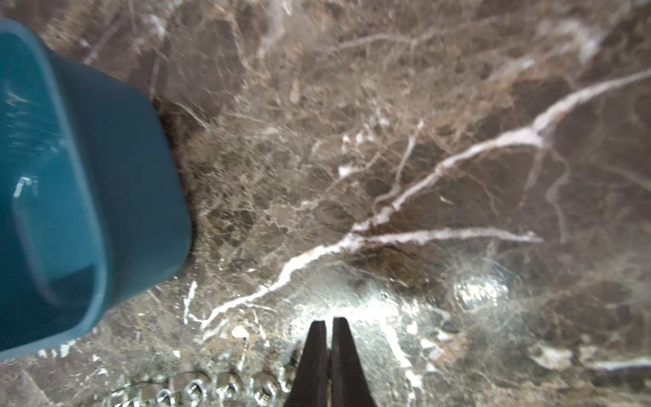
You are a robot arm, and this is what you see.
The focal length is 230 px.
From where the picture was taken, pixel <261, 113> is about 15.0 centimetres away.
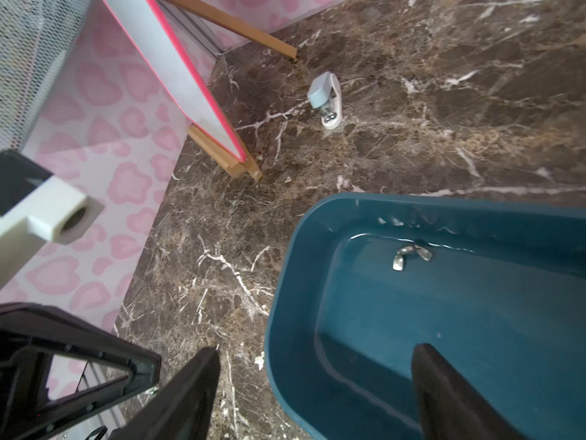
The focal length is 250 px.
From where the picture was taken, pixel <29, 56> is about 37.9 centimetres away.
